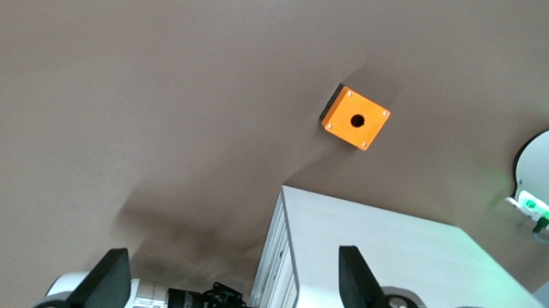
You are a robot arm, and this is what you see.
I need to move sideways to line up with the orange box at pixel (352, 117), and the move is 16.1 centimeters right.
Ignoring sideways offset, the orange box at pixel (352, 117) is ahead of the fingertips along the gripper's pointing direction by 39.1 centimeters.
